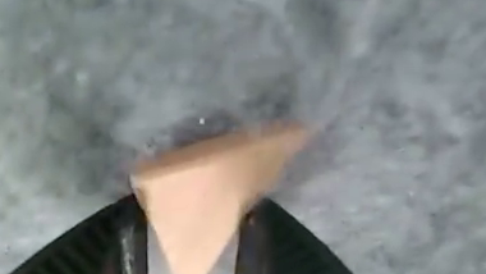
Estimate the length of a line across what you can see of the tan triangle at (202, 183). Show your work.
Physical span ≈ 2.0 cm
Endpoints: (163, 154), (244, 215)
Span in pixels = √((244 - 163)² + (215 - 154)²) = 101 px
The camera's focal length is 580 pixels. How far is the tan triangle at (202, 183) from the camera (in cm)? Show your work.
Depth = focal length × physical span / span in pixels = 580 × 2.0 / 101 = 11.5 cm
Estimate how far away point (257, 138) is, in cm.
11.4
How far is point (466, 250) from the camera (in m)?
0.13
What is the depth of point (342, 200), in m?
0.12
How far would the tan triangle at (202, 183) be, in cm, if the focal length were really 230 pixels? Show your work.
Depth = focal length × physical span / span in pixels = 230 × 2.0 / 101 = 4.6 cm
